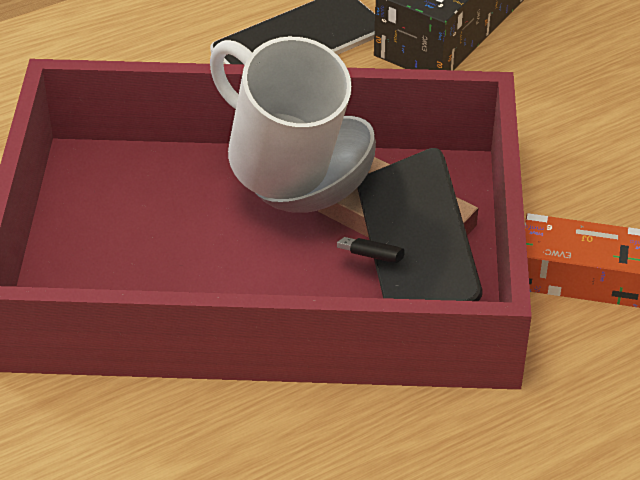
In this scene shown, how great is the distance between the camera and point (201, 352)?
1.09m

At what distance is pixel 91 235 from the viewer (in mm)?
1209

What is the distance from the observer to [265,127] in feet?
3.63

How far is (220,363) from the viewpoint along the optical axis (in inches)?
43.25

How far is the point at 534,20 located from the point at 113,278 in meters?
0.47

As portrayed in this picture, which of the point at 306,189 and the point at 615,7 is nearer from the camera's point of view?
the point at 306,189

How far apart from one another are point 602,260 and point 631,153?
0.17 m

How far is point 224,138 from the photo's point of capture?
4.206 ft

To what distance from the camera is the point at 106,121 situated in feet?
4.18

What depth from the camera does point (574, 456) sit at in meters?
1.06

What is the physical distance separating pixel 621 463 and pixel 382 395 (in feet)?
0.55

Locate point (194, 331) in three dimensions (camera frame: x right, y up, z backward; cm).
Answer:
(-8.5, -6.2, -107.7)

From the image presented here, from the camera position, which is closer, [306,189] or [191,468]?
[191,468]

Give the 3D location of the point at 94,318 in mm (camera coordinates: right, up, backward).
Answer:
(-152, -53, -1071)

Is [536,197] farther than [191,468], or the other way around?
[536,197]

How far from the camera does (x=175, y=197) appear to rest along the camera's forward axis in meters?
1.24

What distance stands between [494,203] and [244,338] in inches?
10.19
